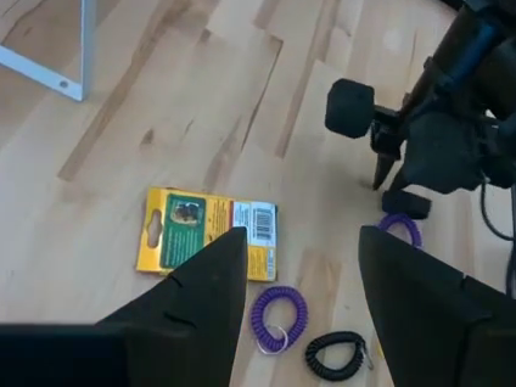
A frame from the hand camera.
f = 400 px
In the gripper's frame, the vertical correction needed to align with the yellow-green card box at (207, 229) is 0.10 meters down.
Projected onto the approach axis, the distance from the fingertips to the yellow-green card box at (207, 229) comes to 0.20 meters.
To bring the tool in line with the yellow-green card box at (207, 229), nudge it left.
